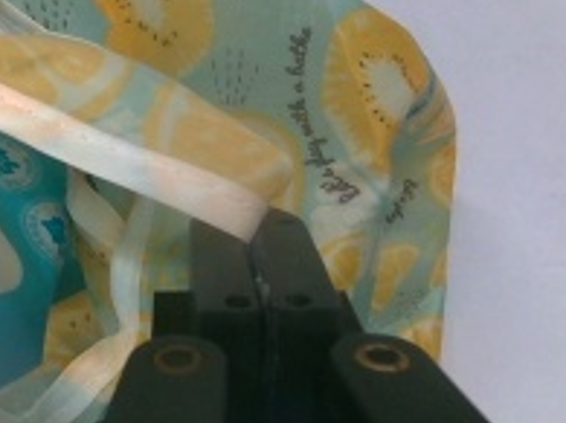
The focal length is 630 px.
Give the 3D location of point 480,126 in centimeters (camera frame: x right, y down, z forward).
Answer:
(9.8, -4.3, 33.8)

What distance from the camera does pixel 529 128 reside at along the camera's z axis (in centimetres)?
33.8

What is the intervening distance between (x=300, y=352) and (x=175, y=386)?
0.021 metres

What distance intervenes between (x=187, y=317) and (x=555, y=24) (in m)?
0.316

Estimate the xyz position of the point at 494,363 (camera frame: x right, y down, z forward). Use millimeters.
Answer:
(102, 75, 327)

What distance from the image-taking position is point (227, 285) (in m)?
0.091

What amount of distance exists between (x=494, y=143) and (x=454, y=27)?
0.209 feet

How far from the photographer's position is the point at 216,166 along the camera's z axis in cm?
11.8

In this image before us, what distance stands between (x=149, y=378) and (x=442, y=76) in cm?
30.0

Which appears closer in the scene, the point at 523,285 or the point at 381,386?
the point at 381,386

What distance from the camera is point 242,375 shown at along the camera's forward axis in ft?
0.273

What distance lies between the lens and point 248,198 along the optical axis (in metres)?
0.119

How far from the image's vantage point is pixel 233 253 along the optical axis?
10.7 cm

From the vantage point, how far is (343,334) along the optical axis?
0.084 m

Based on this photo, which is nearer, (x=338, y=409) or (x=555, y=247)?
(x=338, y=409)

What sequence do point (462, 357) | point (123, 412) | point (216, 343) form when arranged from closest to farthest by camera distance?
1. point (123, 412)
2. point (216, 343)
3. point (462, 357)

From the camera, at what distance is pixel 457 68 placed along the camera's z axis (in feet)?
1.116
